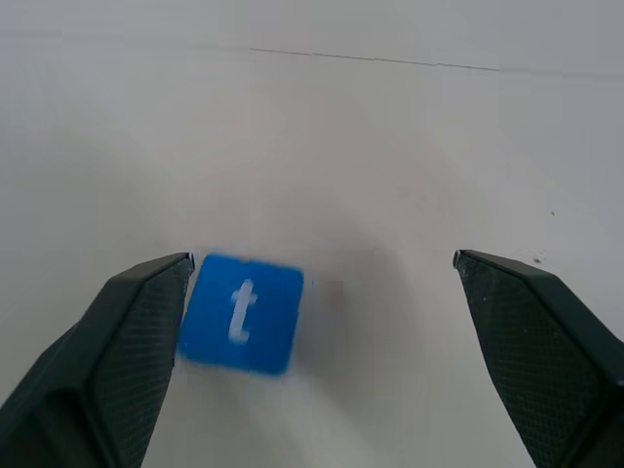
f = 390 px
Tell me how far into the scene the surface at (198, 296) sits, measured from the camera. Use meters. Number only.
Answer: 0.112
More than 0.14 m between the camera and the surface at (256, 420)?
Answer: no
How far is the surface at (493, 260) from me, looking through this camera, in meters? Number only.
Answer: 0.088
